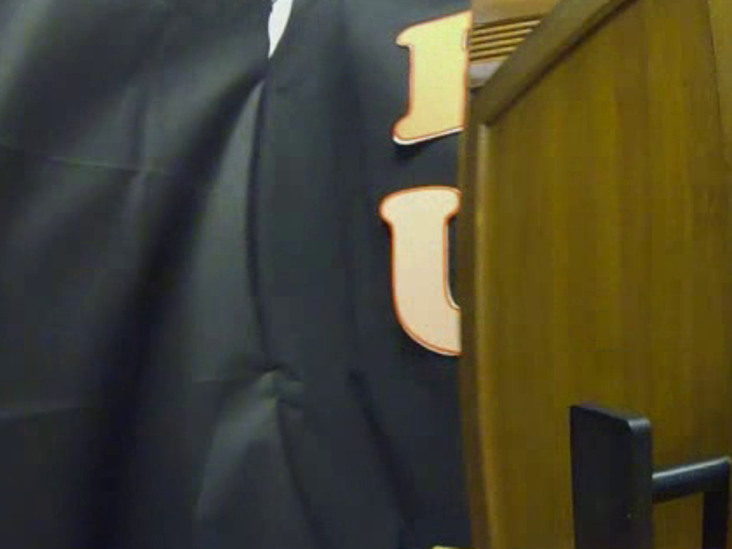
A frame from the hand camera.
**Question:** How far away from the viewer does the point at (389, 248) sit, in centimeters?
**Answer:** 101.3 centimeters

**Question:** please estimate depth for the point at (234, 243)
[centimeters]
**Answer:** 106.0 centimeters

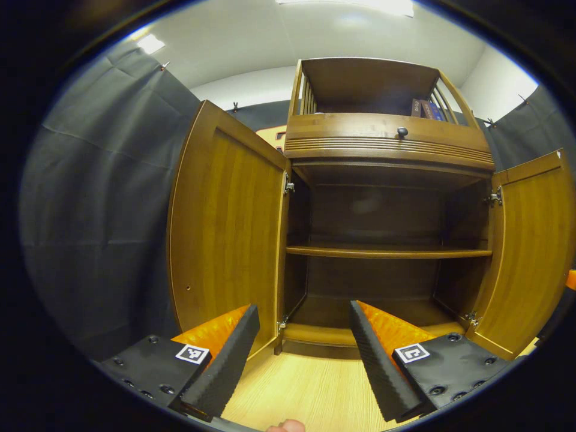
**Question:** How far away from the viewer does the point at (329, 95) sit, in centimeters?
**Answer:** 77.7 centimeters

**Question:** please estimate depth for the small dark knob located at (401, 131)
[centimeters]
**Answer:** 35.4 centimeters

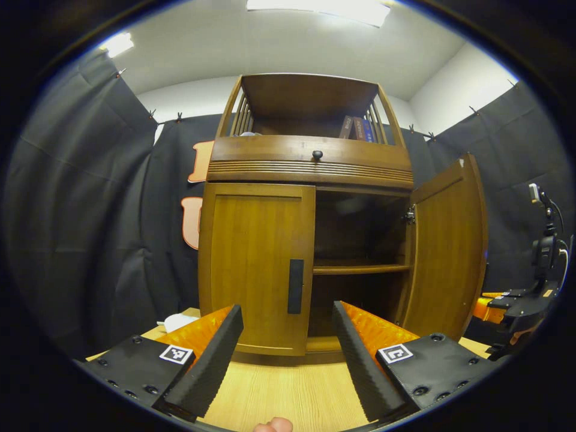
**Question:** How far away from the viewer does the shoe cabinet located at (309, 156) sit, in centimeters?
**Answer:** 48.2 centimeters

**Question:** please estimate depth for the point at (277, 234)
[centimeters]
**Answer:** 45.1 centimeters

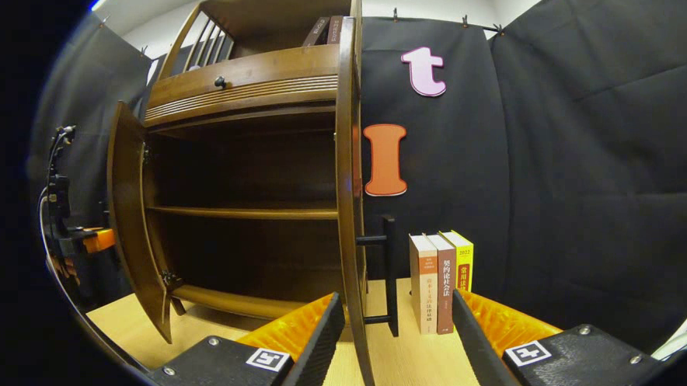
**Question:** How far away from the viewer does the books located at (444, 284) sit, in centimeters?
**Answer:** 48.9 centimeters

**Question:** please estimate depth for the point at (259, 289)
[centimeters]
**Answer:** 69.3 centimeters

